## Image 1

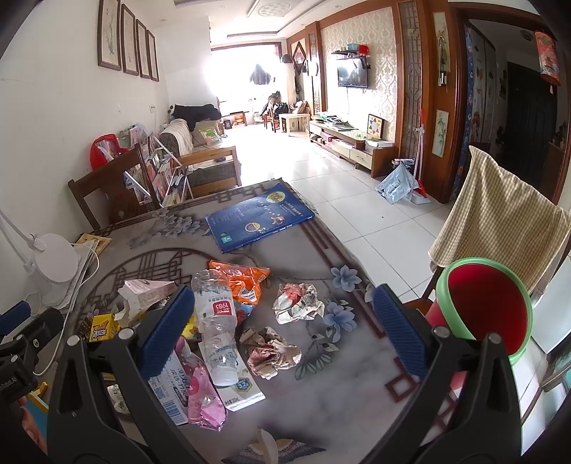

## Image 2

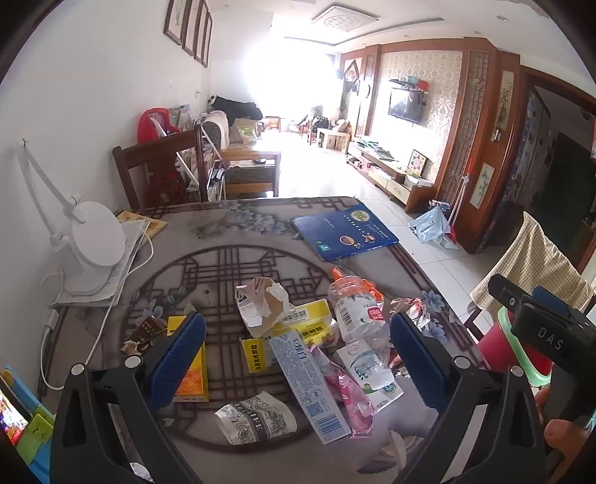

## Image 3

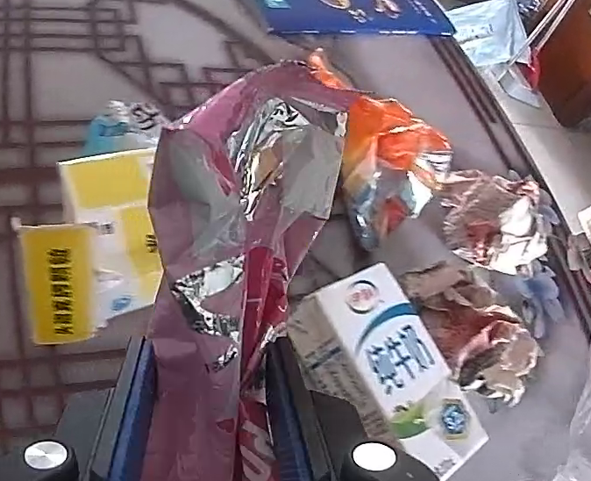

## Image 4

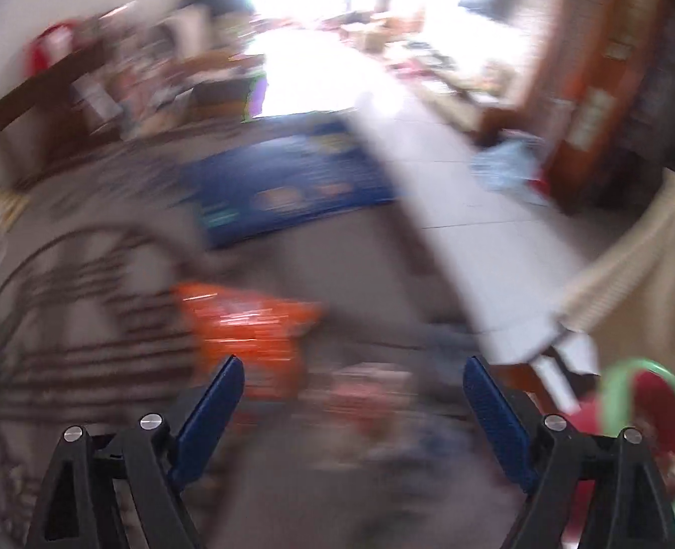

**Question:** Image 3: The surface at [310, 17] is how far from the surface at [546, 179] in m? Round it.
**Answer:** 1.82 meters

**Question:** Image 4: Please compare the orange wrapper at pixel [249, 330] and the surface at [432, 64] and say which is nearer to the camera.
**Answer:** the orange wrapper at pixel [249, 330]

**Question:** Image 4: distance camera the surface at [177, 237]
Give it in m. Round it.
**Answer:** 0.32 meters

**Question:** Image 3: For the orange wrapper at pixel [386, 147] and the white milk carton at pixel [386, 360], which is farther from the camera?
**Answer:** the orange wrapper

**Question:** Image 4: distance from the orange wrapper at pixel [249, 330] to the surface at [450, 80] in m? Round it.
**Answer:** 2.75 meters

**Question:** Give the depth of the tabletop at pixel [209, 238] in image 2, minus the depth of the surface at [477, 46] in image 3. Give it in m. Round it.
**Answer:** -1.62 meters

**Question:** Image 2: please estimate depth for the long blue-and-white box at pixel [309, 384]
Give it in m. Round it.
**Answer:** 0.22 meters

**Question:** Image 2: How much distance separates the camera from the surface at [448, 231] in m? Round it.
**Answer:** 1.98 meters

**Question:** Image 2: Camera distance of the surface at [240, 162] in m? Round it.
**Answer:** 2.07 meters

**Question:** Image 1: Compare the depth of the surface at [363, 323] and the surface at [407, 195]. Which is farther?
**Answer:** the surface at [407, 195]

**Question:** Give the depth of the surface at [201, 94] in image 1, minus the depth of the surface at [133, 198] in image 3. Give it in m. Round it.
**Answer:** 2.71 meters

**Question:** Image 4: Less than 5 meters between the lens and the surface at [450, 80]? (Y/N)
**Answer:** Y

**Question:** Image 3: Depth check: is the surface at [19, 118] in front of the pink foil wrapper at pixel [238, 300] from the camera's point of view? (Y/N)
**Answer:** N

